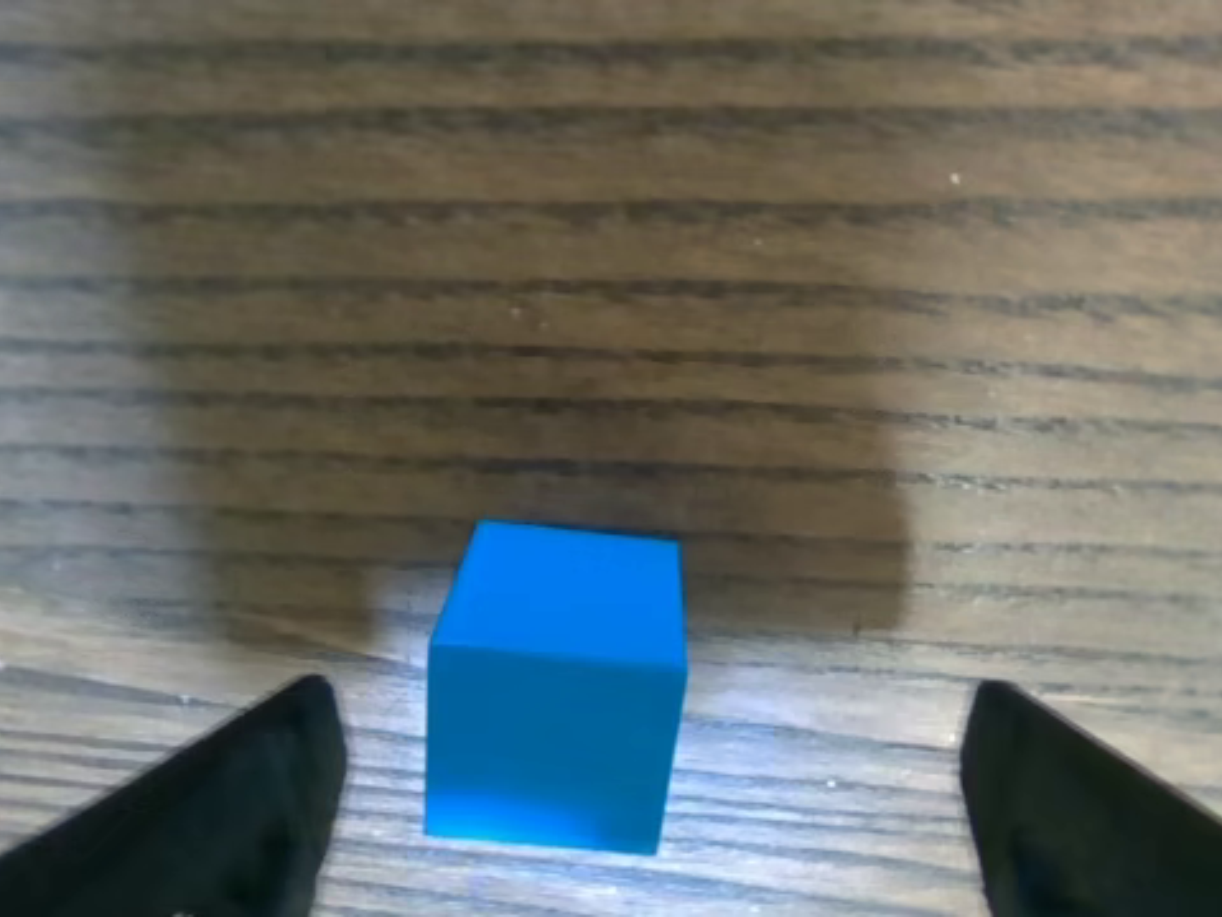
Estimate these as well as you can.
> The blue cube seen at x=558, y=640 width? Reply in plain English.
It measures about 1.0 inches.
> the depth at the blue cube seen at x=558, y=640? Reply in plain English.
3.4 inches from the camera.
